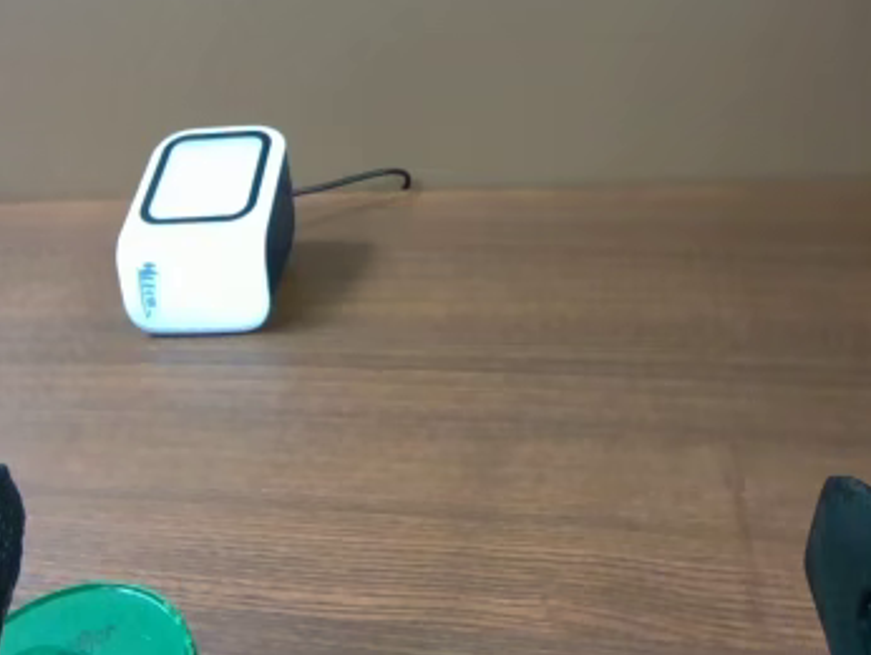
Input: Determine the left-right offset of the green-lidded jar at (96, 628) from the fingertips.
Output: 82 mm to the left or so.
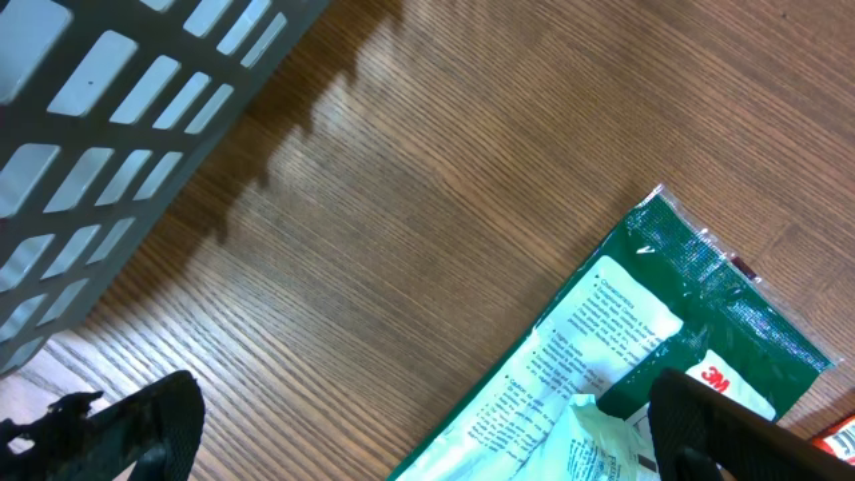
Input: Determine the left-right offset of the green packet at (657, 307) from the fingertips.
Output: 117 mm to the right or so.
